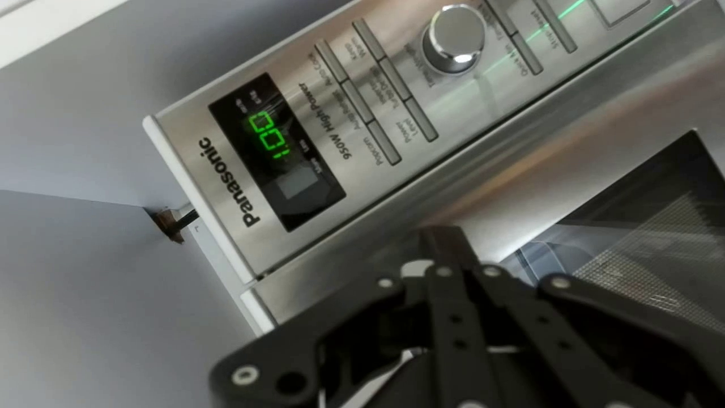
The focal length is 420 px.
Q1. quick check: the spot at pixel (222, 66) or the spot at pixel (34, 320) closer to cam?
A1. The spot at pixel (34, 320).

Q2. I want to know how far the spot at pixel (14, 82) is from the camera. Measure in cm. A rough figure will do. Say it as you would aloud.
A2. Nineteen centimetres.

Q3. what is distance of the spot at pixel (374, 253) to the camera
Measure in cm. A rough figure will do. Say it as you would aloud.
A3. Nineteen centimetres.

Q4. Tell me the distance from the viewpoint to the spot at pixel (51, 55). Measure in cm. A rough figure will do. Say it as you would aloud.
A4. Nineteen centimetres.

